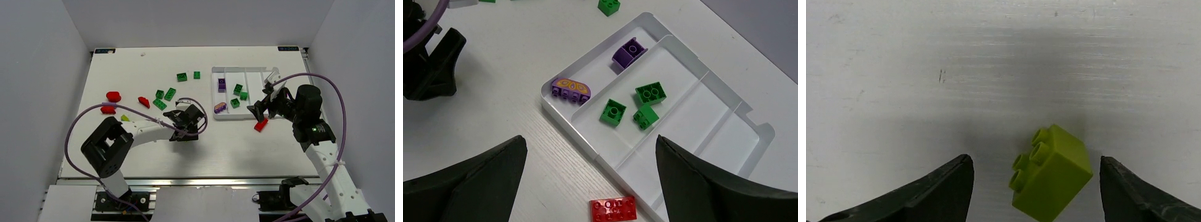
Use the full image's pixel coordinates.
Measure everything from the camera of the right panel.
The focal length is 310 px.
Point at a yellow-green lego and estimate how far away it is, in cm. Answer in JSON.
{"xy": [1052, 173], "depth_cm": 12.4}
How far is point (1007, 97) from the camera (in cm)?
14.4
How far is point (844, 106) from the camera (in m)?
0.145
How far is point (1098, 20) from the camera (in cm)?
13.3
